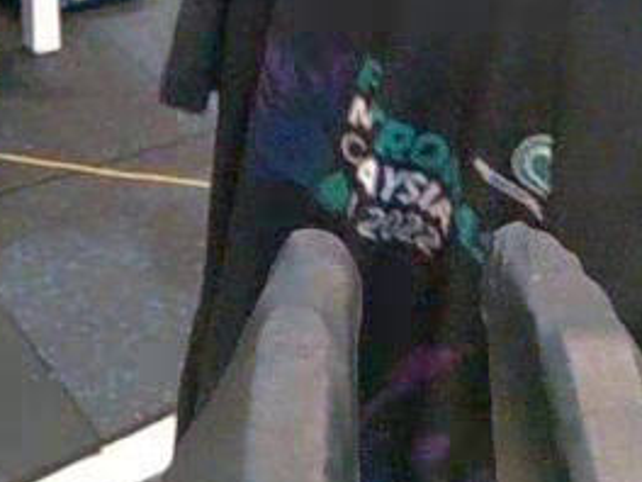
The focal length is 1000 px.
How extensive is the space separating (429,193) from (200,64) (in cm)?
19.0

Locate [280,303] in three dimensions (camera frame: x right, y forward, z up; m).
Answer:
(-0.004, 0.092, -0.006)

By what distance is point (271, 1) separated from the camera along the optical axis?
1.879 feet

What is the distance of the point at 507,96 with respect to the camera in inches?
18.17

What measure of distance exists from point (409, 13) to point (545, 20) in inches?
3.32

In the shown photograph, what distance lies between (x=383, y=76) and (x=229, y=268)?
21.0cm

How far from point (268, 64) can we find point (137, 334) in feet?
2.109

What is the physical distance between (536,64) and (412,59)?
8.0 centimetres

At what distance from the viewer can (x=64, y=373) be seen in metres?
1.104

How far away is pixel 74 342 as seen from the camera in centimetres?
113.9

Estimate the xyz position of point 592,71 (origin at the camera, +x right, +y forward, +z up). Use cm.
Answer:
(11.8, 41.9, 7.3)

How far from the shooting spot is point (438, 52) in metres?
0.487

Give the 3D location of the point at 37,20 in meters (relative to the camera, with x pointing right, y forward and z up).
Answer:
(-0.456, 1.561, 0.355)

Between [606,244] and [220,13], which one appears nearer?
[606,244]

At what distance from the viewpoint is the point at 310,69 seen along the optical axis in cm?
56.1

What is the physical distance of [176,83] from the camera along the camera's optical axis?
64.8 centimetres

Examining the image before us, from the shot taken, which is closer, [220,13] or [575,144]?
[575,144]

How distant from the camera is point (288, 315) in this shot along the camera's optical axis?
90 mm

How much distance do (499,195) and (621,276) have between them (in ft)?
0.250

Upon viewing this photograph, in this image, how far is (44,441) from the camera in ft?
3.403
